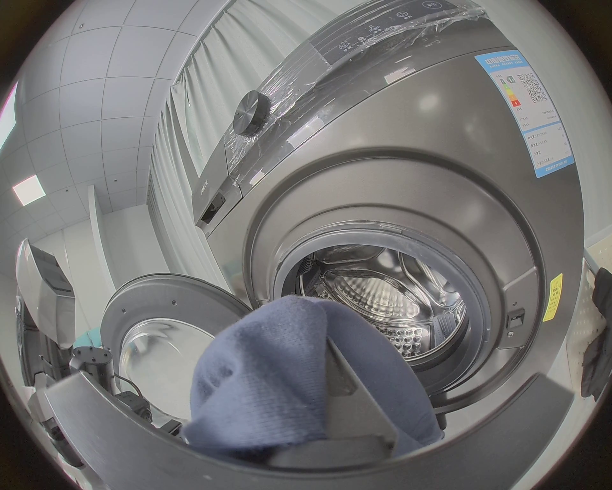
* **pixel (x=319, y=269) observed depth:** 0.587 m
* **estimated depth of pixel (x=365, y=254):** 0.468 m
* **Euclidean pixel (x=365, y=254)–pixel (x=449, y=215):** 0.361 m
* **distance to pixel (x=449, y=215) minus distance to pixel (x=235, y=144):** -0.092 m
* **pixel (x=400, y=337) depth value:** 0.419 m
